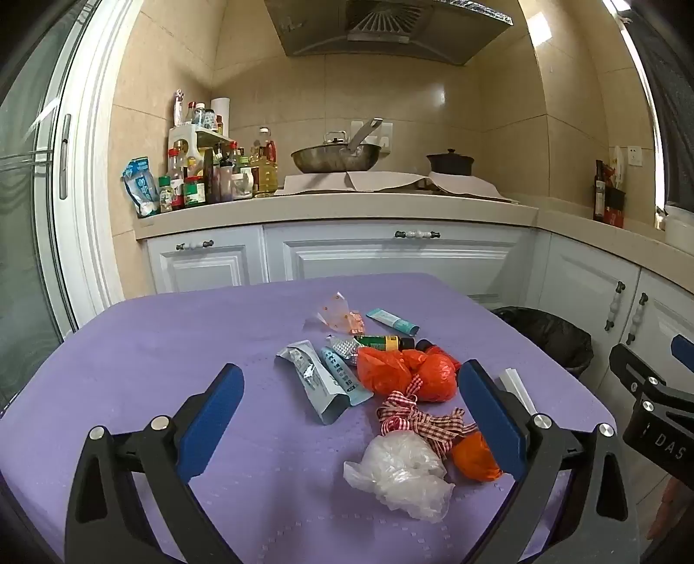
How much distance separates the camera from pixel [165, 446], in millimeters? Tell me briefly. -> That's 52 millimeters.
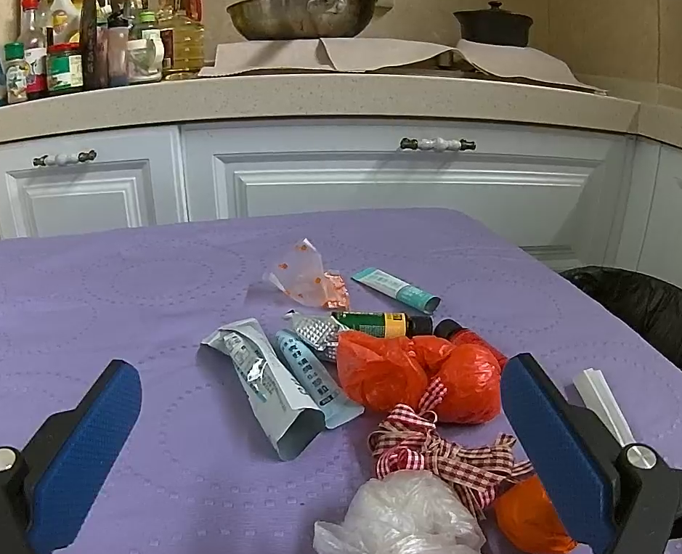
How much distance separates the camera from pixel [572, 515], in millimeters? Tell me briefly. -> That's 72 millimeters.
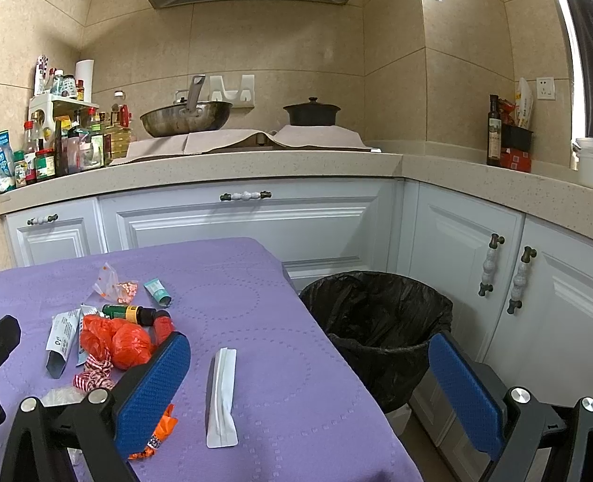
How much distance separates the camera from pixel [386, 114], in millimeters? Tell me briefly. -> That's 993 millimeters.
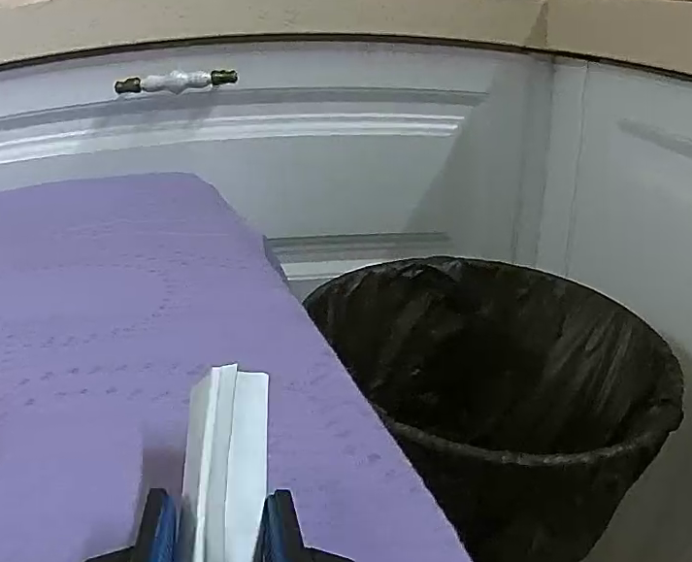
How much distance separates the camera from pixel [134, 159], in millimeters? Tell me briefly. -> That's 580 millimeters.
